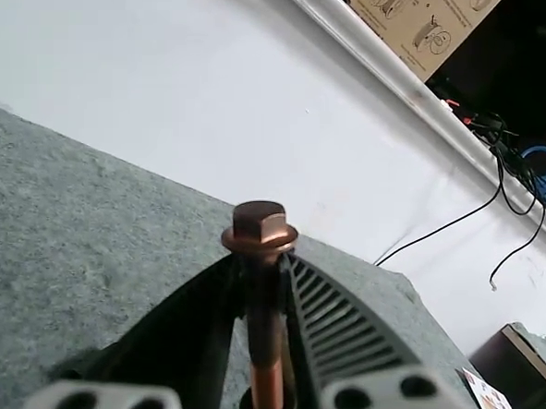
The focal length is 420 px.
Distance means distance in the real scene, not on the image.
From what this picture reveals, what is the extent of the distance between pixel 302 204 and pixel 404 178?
0.588 ft

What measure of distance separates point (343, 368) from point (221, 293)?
0.128ft

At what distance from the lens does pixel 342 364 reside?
0.08 m

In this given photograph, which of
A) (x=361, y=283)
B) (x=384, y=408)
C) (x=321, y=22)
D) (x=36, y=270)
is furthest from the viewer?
(x=361, y=283)

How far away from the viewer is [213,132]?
48.2 cm

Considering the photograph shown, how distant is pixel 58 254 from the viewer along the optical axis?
28.9 centimetres

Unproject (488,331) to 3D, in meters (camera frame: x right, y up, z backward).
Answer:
(0.568, -0.337, -1.104)

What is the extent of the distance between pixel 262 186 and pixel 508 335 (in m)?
0.89

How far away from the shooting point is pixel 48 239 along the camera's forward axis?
0.29 m

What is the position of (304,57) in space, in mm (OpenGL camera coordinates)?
(35, 166, -470)

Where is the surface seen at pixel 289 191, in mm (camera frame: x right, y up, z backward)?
(23, 18, -585)

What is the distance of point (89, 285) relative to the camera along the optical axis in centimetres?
28.5

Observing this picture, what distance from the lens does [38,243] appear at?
286 millimetres

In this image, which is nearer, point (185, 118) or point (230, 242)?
point (230, 242)

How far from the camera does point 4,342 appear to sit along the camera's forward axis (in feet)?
0.72

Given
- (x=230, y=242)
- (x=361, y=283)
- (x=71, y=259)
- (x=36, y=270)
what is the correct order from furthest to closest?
(x=361, y=283), (x=71, y=259), (x=36, y=270), (x=230, y=242)

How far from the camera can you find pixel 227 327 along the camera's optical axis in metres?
0.10

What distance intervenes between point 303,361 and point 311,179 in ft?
1.67

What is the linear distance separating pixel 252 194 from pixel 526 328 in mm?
1033

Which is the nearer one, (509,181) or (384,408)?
(384,408)

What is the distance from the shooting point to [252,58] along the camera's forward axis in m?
0.45

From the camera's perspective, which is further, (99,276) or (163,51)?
(163,51)

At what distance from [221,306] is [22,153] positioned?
324 mm
